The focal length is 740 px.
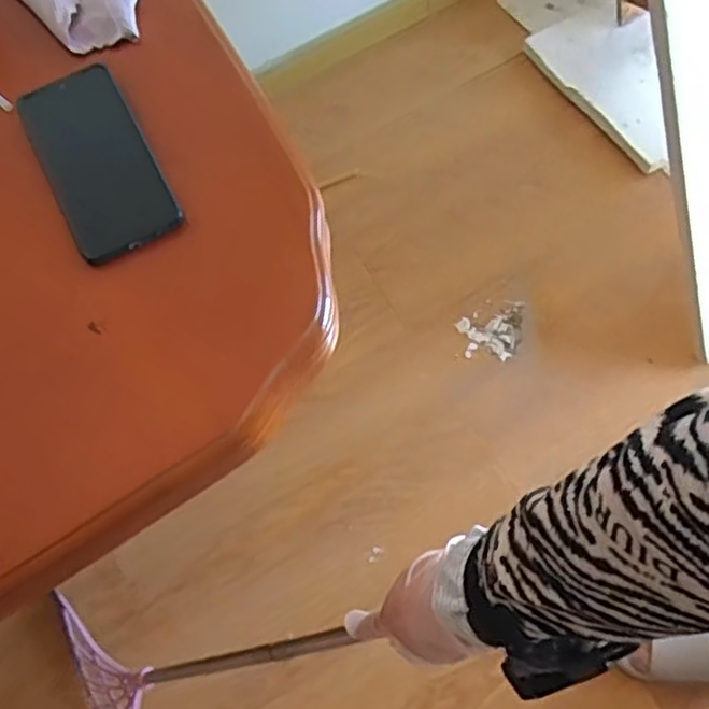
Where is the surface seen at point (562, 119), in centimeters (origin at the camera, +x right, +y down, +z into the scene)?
(40.0, -45.1, 140.4)

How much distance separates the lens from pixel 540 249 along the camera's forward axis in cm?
129.6

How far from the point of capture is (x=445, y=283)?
4.413ft

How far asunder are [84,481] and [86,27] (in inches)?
14.67

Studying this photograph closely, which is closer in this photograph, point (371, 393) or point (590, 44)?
point (371, 393)

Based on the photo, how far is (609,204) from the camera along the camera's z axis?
1.291 meters

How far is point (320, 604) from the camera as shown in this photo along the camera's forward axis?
3.737 ft

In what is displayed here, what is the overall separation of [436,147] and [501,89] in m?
0.184

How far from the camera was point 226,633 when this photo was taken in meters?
1.115

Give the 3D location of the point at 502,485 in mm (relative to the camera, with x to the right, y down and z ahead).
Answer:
(240, 212, 1189)

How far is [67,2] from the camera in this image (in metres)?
0.599

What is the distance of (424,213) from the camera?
1401 millimetres

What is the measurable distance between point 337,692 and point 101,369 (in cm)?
77.0

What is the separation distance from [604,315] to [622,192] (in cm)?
23.0

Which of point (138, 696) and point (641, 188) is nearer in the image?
point (138, 696)

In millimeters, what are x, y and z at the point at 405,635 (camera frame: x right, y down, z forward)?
(37, 206, 543)

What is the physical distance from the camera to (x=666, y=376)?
3.951 ft

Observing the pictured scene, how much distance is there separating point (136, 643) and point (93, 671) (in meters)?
0.071

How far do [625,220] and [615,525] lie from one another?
3.376 ft

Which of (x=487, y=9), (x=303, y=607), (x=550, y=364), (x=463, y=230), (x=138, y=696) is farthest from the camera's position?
(x=487, y=9)

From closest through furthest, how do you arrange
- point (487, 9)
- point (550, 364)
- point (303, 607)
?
point (303, 607)
point (550, 364)
point (487, 9)

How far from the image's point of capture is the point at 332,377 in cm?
127.9

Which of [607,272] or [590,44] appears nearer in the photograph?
[607,272]
